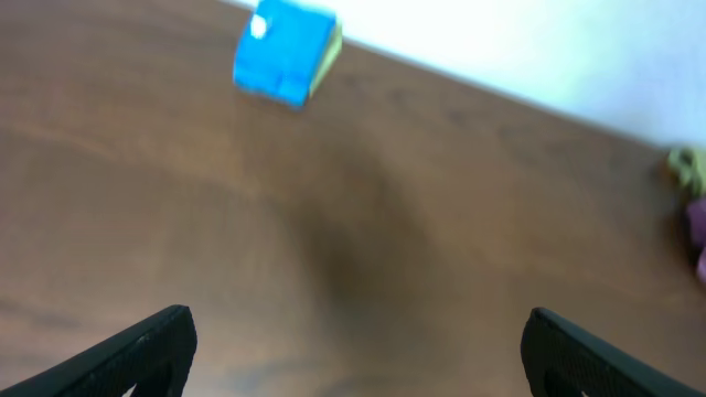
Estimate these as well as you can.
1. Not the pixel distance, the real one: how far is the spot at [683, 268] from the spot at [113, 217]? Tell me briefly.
Roughly 87.0 cm.
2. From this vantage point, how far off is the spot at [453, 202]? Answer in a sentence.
The spot at [453, 202] sits about 54.9 cm away.
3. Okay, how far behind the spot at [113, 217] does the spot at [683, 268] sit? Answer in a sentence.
The gap is 18.1 cm.
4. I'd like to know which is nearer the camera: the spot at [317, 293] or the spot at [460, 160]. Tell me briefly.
Going with the spot at [317, 293].
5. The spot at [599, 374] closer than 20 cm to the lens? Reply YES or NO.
YES
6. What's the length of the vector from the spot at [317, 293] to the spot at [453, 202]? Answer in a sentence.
They're about 25.1 cm apart.
